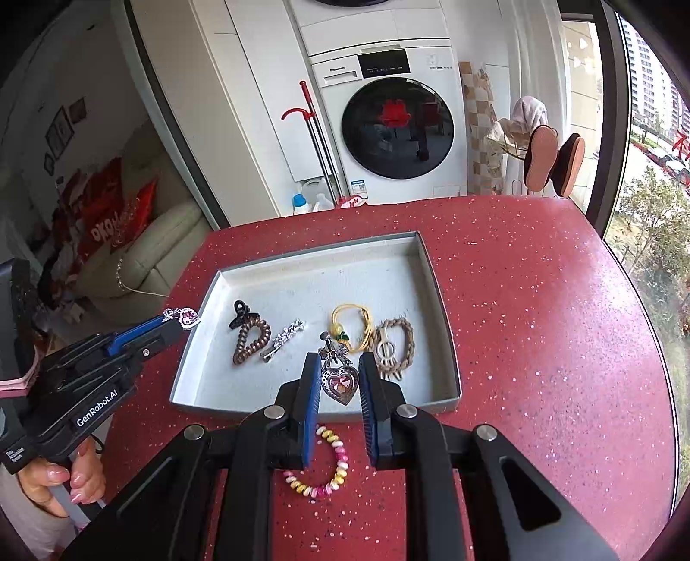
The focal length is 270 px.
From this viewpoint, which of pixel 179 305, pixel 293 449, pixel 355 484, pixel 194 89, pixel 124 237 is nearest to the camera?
pixel 293 449

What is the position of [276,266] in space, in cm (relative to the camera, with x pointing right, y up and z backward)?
(-8.4, 3.9, -35.8)

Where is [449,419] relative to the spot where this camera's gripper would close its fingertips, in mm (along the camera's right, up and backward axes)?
(95, -70, -66)

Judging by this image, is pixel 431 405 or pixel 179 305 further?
pixel 179 305

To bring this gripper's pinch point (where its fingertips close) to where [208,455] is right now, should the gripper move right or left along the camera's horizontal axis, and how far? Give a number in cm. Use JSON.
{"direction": "left", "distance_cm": 3.7}

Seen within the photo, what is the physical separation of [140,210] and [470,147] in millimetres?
1699

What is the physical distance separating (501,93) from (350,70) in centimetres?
70.0

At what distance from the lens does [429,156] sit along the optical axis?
102.7cm

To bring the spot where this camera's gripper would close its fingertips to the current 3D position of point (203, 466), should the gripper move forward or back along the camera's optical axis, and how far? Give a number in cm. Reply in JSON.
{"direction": "back", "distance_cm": 7.6}

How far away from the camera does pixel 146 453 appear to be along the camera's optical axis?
229mm

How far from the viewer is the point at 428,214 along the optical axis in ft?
1.266

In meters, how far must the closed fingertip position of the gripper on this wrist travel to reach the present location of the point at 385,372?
0.119

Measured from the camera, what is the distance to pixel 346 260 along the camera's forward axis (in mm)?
345

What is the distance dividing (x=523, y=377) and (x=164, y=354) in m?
0.464

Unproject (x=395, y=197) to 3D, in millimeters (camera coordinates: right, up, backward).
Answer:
(288, 483, -1241)

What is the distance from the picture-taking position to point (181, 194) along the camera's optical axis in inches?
44.15

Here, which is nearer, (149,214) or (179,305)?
(179,305)

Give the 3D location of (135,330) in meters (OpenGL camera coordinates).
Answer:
(-0.157, -0.028, -0.161)

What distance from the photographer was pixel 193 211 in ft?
3.480

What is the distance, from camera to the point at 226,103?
2.303 feet

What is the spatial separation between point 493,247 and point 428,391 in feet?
0.711

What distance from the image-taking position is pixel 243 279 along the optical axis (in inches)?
14.77

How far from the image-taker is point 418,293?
0.946 feet

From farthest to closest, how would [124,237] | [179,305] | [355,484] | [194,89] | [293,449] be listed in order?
[124,237] → [194,89] → [179,305] → [355,484] → [293,449]

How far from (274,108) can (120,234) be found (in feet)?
3.495

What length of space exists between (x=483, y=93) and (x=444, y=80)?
8.42 inches

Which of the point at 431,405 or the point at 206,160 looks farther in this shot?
the point at 206,160
